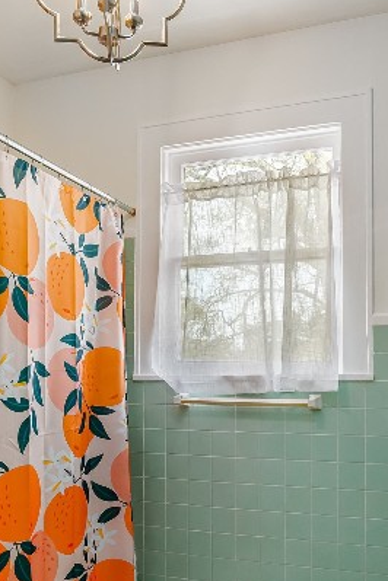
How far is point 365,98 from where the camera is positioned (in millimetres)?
2352

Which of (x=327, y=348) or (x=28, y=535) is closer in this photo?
(x=28, y=535)

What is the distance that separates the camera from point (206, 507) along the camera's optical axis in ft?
7.95

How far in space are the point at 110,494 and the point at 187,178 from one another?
1328 millimetres

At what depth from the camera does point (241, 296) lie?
2.44 metres

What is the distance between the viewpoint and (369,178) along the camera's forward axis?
2304 millimetres

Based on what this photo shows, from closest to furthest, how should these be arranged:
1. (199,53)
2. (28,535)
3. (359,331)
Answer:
(28,535), (359,331), (199,53)

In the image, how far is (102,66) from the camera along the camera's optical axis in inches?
113

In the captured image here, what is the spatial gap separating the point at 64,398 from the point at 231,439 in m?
0.68

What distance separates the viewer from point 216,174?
261cm

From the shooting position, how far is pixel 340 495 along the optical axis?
221 cm

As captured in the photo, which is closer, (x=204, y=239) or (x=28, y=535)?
(x=28, y=535)

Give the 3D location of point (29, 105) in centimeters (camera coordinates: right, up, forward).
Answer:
(-74, 84, 302)

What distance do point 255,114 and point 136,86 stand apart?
1.90 ft

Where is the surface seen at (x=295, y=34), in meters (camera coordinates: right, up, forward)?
(0.40, 1.00, 2.51)

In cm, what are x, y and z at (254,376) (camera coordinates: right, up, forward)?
(24, -33, 237)

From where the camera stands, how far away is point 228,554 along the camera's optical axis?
2366 millimetres

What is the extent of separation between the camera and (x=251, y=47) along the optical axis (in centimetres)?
259

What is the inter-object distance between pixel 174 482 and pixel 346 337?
918mm

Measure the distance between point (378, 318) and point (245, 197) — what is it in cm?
70

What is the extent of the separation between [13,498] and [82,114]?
1.74 metres

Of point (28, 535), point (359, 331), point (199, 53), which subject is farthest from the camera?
point (199, 53)
